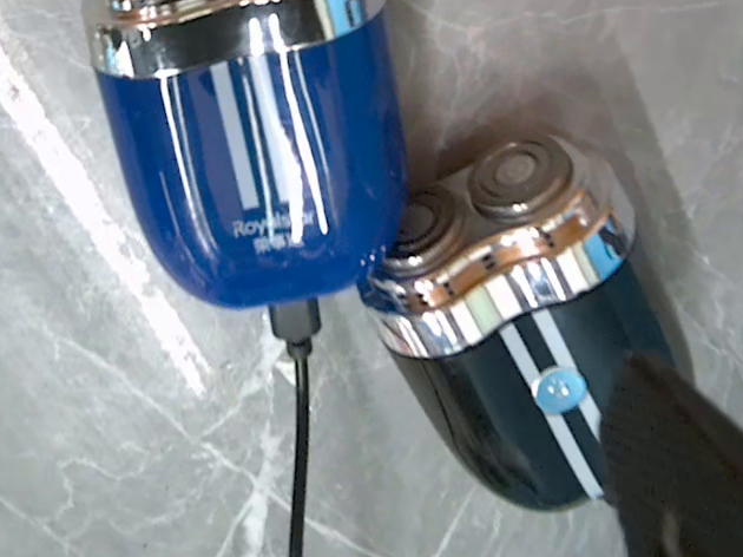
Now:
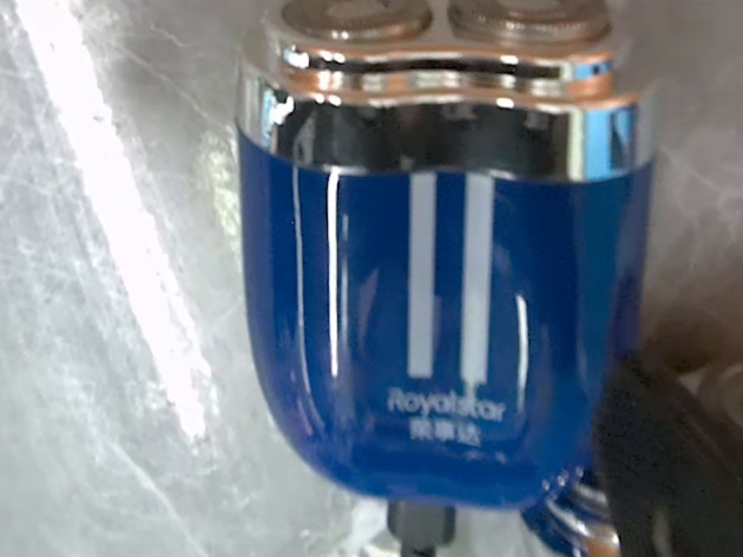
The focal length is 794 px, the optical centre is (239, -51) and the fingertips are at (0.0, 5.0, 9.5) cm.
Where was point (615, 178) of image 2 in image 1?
[354, 31]
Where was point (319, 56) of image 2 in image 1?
out of view
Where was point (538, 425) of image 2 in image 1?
[343, 221]
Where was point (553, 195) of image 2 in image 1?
[314, 53]
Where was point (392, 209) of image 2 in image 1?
[206, 93]
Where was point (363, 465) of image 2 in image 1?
[237, 289]
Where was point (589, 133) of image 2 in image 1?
[329, 5]
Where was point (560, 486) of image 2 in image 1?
[373, 262]
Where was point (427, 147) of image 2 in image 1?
[220, 43]
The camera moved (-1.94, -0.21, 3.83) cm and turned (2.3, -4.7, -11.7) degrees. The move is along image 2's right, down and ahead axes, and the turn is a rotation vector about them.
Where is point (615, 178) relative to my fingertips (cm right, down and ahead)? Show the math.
Same point in image 1: (354, 31)
Lens distortion: small
Without the rotation = (354, 31) rotated by (-2.3, 4.7, 11.7) degrees = (399, 93)
Disparity in x = 399 - 615 = -216 px
Pixels from centre = 399 - 239 = 160 px
Depth = (focal length * move right - pixels from centre * move ahead) / disparity = (794 * (-1.94) - 160 * 3.83) / (-216) = (-1540.36 - 612.8) / (-216) = -2153.16 / (-216) = 10.0 cm
Right of the camera ~ 4.7 cm
Down from the camera ~ 2.7 cm
Offset = (right, down, depth) - fingertips = (4.7, 2.7, 10.0) - (0.0, 5.0, 9.5) = (4.7, -2.3, 0.5) cm
Would closing now pinch that exact spot? no
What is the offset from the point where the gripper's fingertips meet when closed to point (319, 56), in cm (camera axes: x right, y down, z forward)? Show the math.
Same point in image 1: out of view, so can't triangulate
Depth ~ 10.6 cm
Right of the camera = (x - centre x) * depth / focal length = (319 - 239) * 10.6 / 794 = 1.1 cm
Down from the camera = (y - centre y) * depth / focal length = (56 - (-51)) * 10.6 / 794 = 1.4 cm
Offset = (right, down, depth) - fingertips = (1.1, 1.4, 10.6) - (0.0, 5.0, 9.5) = (1.1, -3.6, 1.1) cm
Would closing now pinch that exact spot? no
